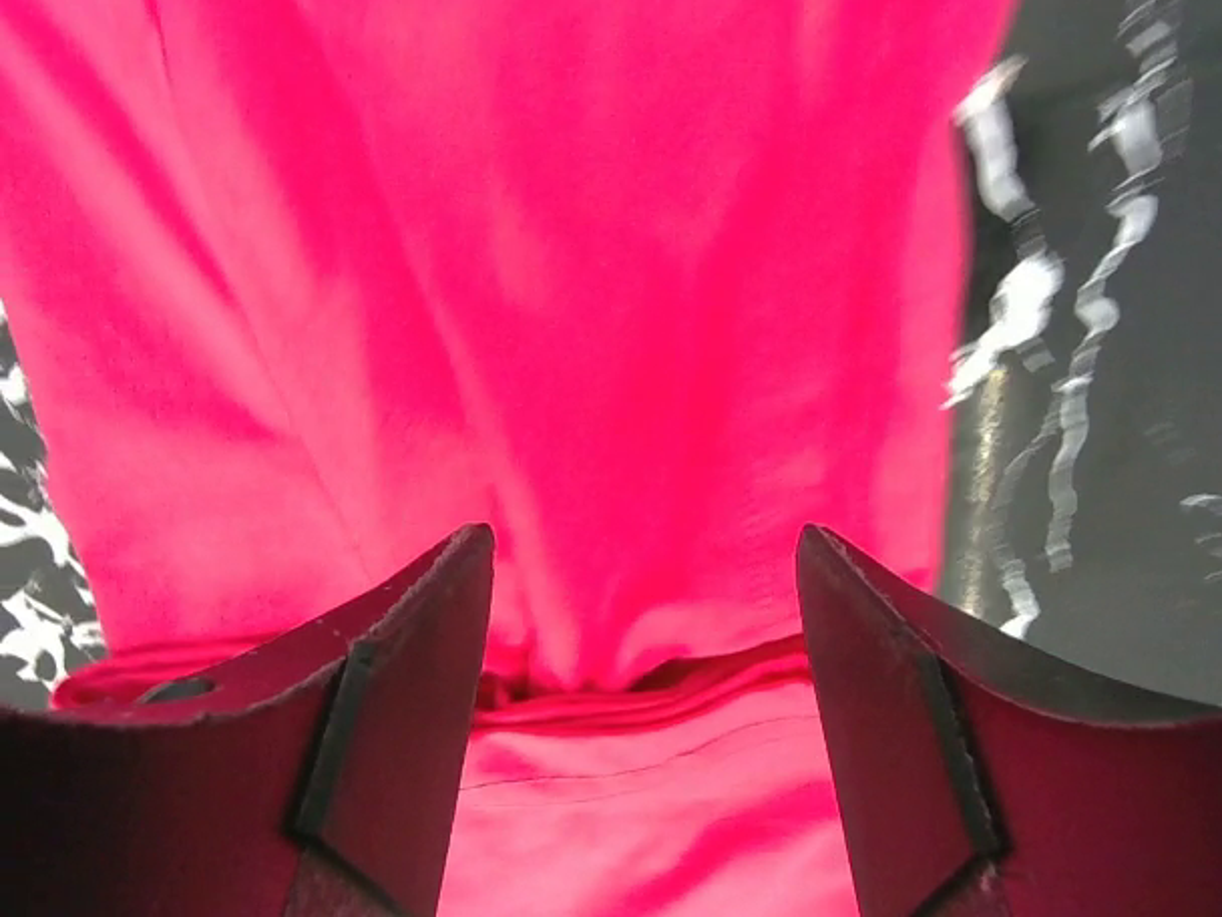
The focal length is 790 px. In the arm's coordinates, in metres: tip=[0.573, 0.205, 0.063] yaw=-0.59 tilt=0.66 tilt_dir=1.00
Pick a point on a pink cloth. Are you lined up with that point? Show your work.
Pink cloth: pixel (569, 252)
Spot straight below the gripper: (645, 498)
Offset right in the picture: about -0.016 m
Offset up in the picture: about 0.055 m
Picture right, in the arm's axes = (cos(yaw), sin(yaw)) = (cos(-0.59), sin(-0.59)) = (0.831, -0.556)
Picture up, in the arm's axes = (-sin(yaw), cos(yaw)) = (0.556, 0.831)
Move = offset right * picture right + offset up * picture up = -0.016 * (0.831, -0.556) + 0.055 * (0.556, 0.831) = (0.017, 0.055) m
Target = tip + move = (0.573, 0.205) + (0.017, 0.055) = (0.590, 0.260) m
Distance to move = sqrt(0.017^2 + 0.055^2) = 0.058 m
Lined up (within 0.02 m)? 0.058 >= 0.02, so no
